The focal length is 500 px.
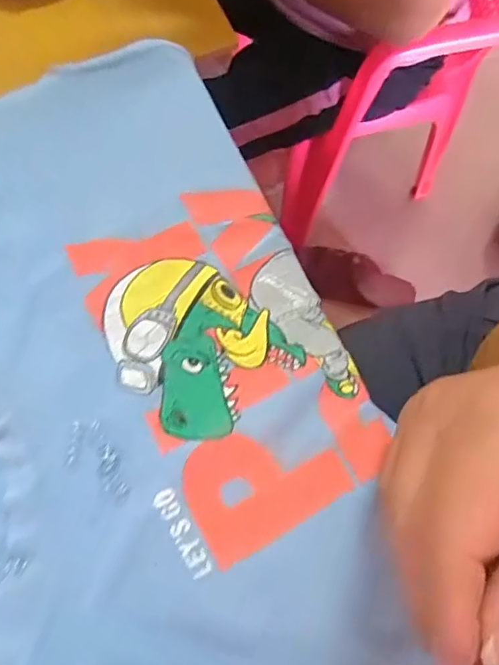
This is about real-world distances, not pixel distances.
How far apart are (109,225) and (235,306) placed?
0.074 metres

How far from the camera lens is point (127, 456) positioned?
8.25 inches

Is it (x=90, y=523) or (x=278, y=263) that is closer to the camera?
(x=90, y=523)

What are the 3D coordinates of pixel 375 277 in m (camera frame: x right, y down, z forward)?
(0.231, -0.105, 0.964)

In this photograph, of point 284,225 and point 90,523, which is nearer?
point 90,523

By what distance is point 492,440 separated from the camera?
0.155 meters

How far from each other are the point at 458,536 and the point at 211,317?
123 millimetres

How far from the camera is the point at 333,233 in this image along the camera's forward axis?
3.368ft

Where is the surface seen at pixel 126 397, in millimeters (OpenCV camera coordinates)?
(-54, 28, 217)

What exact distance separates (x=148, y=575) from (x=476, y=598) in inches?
4.44

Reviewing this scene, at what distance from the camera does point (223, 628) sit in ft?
0.643

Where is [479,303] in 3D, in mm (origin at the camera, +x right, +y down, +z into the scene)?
(171, -24, 400)

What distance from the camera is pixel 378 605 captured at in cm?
20.5

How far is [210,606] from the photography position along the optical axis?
0.198 metres

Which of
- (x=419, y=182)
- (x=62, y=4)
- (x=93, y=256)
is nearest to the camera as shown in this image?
(x=93, y=256)

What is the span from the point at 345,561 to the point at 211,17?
0.550 m

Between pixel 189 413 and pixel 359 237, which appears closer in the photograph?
pixel 189 413

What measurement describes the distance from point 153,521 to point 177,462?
24 mm

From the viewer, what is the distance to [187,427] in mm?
216

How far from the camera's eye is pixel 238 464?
0.700 feet

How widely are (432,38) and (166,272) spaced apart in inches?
19.53

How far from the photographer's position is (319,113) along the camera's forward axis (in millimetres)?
646

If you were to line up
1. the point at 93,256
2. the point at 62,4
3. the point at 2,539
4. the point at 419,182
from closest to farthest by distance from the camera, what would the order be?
the point at 2,539
the point at 93,256
the point at 62,4
the point at 419,182
